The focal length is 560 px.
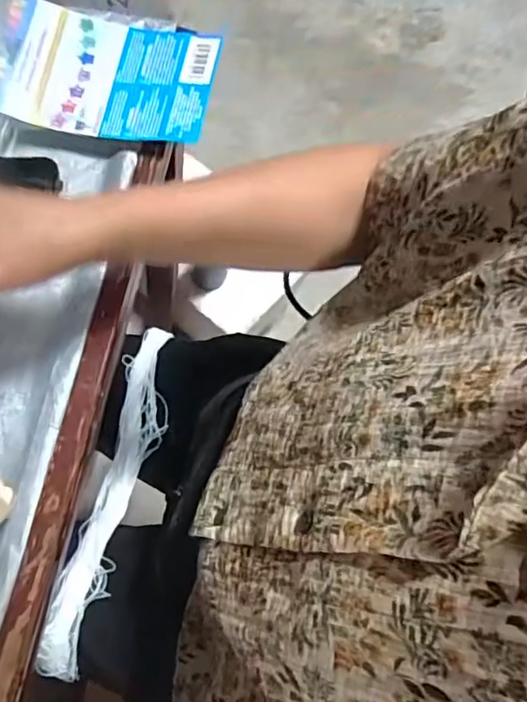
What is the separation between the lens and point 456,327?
28.2 cm

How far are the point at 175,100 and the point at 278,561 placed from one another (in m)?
0.364

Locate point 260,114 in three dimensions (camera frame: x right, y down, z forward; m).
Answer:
(-0.023, -0.544, 1.351)

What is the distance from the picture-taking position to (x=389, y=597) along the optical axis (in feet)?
0.751

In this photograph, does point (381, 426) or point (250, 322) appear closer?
point (381, 426)

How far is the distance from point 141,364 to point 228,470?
0.761ft

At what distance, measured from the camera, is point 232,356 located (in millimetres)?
614

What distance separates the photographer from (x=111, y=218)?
322mm

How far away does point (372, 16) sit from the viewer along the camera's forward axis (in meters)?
1.580

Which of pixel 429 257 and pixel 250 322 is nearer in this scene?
pixel 429 257

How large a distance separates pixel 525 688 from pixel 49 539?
0.281 meters

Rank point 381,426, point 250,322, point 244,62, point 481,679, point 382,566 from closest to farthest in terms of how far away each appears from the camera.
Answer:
point 481,679 < point 382,566 < point 381,426 < point 250,322 < point 244,62

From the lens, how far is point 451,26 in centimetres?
163.4

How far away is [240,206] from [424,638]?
0.259 m

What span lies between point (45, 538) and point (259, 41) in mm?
1451

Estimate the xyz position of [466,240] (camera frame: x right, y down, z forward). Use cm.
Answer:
(10.4, -5.8, 33.6)

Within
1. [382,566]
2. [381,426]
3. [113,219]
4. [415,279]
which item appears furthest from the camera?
[415,279]

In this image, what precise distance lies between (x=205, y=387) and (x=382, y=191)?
0.282 m

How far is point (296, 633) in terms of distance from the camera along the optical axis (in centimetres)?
25.6

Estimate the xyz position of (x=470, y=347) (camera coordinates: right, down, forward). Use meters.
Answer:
(0.085, -0.001, 0.267)

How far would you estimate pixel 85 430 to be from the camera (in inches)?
15.16

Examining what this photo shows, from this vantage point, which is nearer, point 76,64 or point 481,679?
point 481,679

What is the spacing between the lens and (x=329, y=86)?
1.481 m
